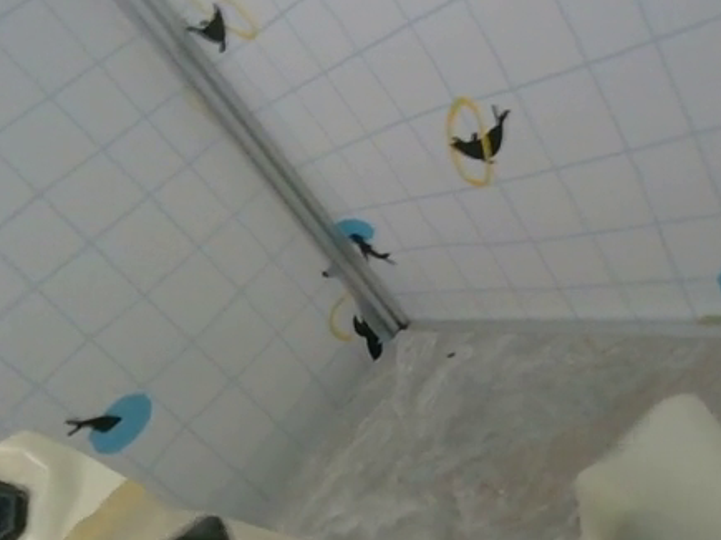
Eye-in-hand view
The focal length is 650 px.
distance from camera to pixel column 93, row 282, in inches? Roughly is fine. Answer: about 31 in
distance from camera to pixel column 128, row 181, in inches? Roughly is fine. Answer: about 33 in
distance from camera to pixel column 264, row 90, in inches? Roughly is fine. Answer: about 33 in
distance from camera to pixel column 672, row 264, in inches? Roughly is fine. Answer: about 24 in
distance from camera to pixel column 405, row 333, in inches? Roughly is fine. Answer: about 38 in
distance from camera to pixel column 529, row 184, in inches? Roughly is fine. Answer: about 26 in
